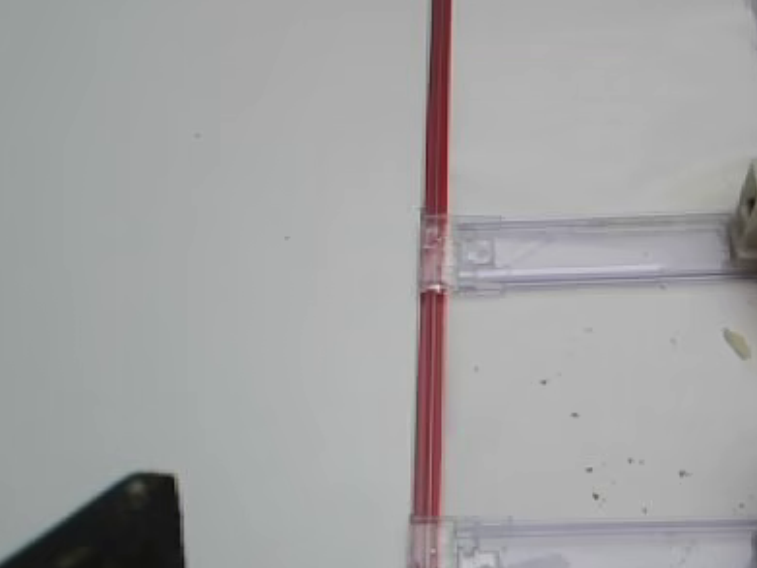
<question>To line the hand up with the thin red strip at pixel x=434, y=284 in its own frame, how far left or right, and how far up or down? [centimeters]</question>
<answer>It's 1.3 centimeters to the left and 6.4 centimeters down in the gripper's frame.</answer>
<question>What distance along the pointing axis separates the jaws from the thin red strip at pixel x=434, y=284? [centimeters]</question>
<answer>Approx. 27.8 centimeters.</answer>
